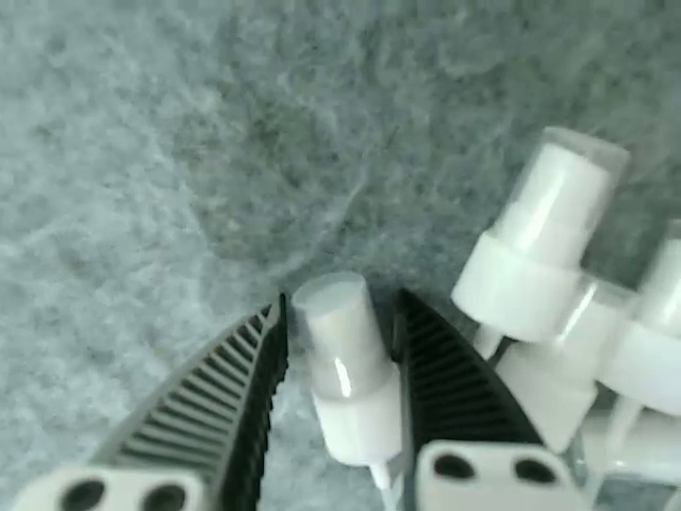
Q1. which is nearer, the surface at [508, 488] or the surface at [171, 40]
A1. surface at [508, 488]

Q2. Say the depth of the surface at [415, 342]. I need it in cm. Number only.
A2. 10.1

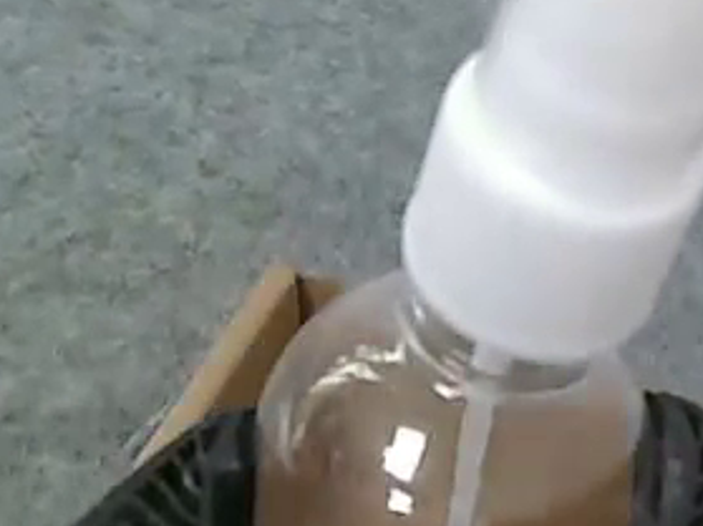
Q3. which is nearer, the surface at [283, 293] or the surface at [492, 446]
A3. surface at [492, 446]

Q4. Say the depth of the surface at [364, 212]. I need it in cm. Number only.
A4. 26.0

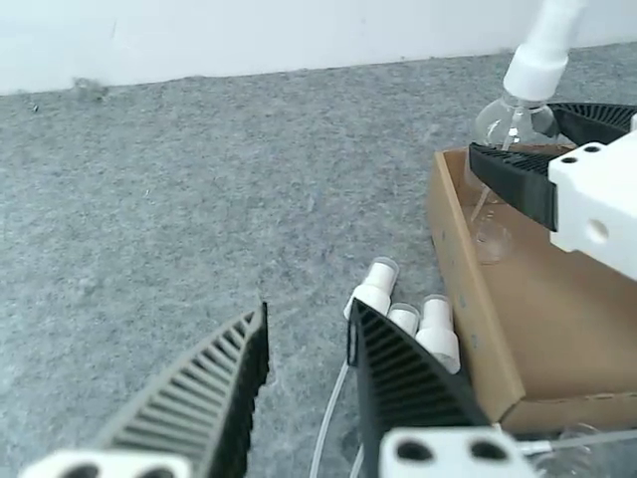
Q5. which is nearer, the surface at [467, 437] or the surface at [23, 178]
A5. surface at [467, 437]

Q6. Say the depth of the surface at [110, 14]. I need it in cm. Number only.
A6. 46.2

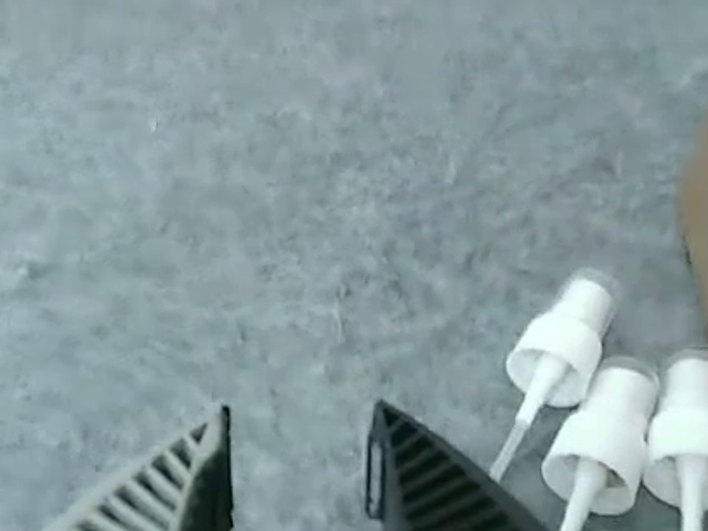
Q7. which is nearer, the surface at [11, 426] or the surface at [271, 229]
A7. surface at [11, 426]

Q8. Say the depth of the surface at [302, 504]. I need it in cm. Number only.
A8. 21.4

